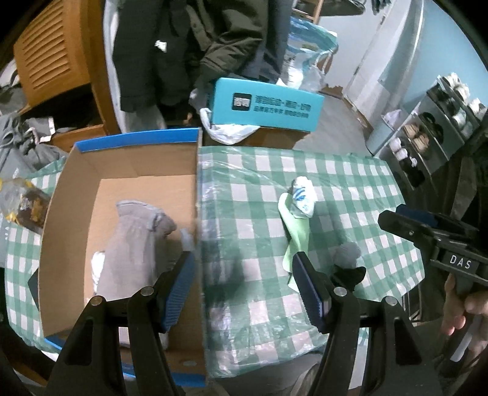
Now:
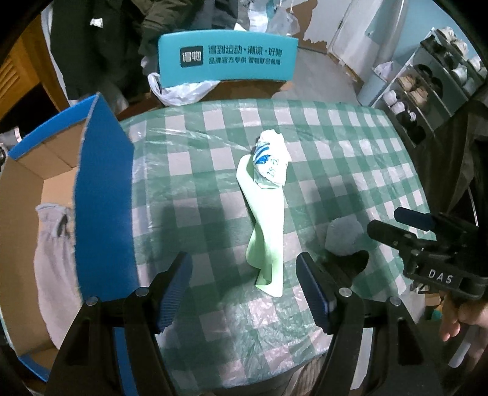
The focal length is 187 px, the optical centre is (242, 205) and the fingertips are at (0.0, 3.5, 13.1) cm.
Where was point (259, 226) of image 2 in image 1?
[293, 243]
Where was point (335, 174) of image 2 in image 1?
[344, 212]
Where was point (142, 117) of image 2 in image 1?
[208, 150]
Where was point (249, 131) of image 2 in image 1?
[287, 175]
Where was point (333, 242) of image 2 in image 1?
[340, 259]
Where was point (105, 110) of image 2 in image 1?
[201, 140]
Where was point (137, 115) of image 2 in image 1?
[203, 147]
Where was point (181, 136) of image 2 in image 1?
[240, 172]
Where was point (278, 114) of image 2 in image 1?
[307, 164]
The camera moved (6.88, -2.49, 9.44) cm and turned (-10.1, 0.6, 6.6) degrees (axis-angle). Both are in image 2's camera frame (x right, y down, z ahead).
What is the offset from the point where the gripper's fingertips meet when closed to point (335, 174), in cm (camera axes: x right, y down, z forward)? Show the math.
Same point in image 1: (344, 212)
Lens distortion: too large to triangulate
Estimated depth ≈ 29.0 cm
Right of the camera ≈ 16.0 cm
Down from the camera ≈ -5.3 cm
Offset = (right, down, depth) − fingertips = (16.0, -5.3, 29.0) − (0.0, 3.5, 13.1) = (16.0, -8.8, 15.9) cm
Would closing now pinch that exact spot? no
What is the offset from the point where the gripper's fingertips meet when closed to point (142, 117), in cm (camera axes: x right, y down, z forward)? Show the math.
Same point in image 1: (208, 150)
Lens distortion: too large to triangulate
Estimated depth ≈ 23.9 cm
Right of the camera ≈ -15.8 cm
Down from the camera ≈ -13.7 cm
Offset = (right, down, depth) − fingertips = (-15.8, -13.7, 23.9) − (0.0, 3.5, 13.1) = (-15.8, -17.2, 10.8) cm
Would closing now pinch that exact spot? no
